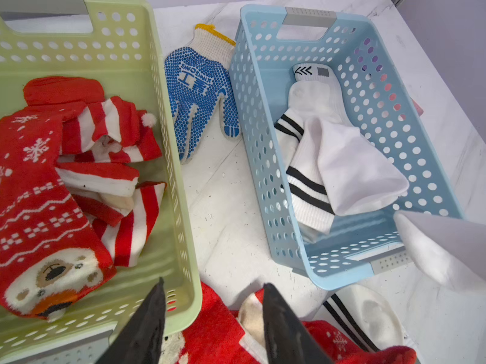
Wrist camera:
Question: my fingertips and the green basket near <179, 189>: how far apart? Roughly is fine.
Answer: 92 mm.

